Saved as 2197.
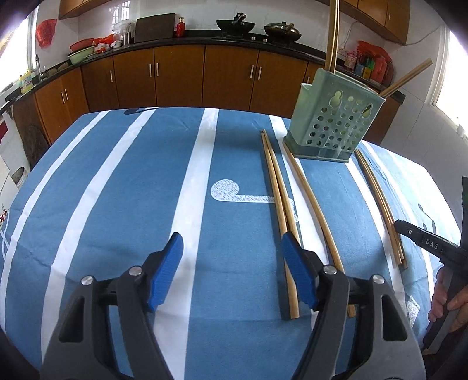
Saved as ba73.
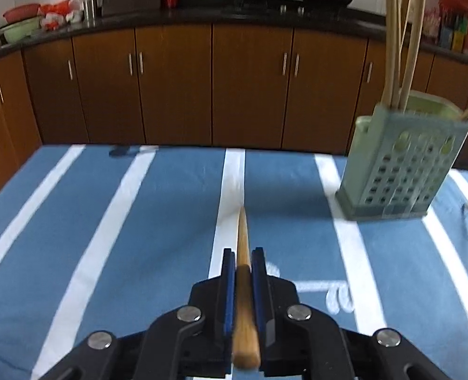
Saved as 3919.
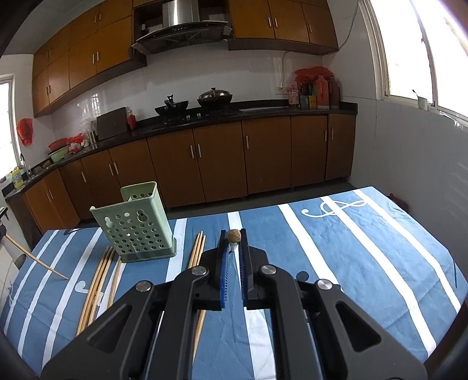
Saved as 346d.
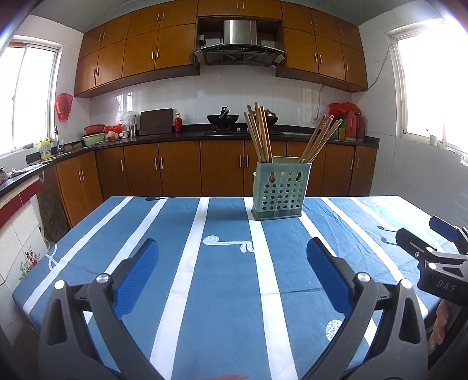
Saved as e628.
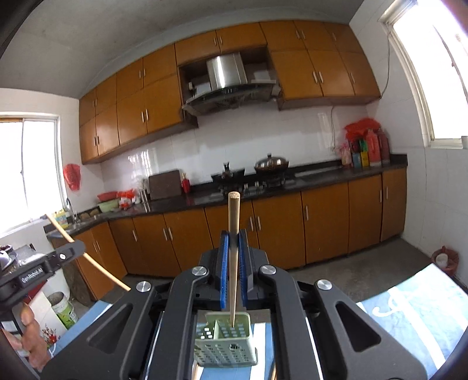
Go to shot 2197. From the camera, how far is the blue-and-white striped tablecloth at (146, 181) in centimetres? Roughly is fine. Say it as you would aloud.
Twenty centimetres.

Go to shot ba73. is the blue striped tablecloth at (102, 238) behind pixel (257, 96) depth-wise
Nope.

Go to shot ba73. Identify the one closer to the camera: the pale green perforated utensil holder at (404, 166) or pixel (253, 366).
Pixel (253, 366).

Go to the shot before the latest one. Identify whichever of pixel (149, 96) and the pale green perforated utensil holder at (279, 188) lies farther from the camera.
Pixel (149, 96).

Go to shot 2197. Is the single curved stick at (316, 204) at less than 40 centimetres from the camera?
Yep.

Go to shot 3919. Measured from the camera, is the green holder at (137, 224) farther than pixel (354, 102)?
Nope.

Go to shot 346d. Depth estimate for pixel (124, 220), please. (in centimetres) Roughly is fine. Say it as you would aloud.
Forty centimetres.

